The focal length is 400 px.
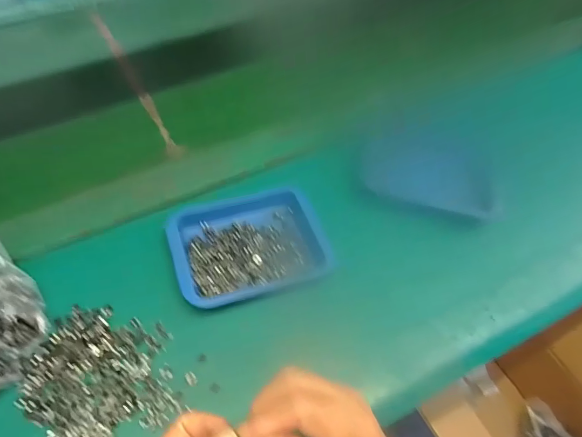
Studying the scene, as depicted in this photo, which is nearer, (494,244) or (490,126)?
(494,244)

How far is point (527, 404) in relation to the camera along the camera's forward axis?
41.72 inches

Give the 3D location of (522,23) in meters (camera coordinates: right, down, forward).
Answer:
(0.392, -0.333, 0.767)

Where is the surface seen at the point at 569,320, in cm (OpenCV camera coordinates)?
(60.6, 22.9, 94.3)

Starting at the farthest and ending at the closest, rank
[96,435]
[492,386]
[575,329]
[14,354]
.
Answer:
[492,386], [575,329], [14,354], [96,435]

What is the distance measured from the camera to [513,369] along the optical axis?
109.5 centimetres

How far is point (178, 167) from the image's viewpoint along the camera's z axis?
0.503 meters

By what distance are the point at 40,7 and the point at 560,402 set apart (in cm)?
137.1

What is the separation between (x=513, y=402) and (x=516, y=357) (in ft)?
0.401

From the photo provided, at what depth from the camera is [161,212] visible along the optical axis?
1.447 feet

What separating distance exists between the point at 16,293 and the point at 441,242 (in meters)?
0.470

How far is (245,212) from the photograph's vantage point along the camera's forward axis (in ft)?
1.472

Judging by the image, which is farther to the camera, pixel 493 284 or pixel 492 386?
pixel 492 386

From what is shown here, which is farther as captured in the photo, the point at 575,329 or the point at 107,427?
the point at 575,329

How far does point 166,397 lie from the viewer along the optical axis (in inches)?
12.81

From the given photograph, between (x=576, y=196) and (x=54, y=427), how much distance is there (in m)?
0.651

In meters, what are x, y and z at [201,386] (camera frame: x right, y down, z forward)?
(-0.081, 0.150, 0.339)

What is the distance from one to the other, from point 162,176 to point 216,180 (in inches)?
2.79

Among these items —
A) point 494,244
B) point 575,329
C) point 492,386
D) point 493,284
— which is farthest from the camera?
point 492,386

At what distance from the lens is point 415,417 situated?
0.816 meters

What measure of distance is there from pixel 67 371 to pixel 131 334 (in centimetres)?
6.2

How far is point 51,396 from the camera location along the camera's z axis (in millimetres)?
311

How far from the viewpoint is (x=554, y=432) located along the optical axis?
98.9cm
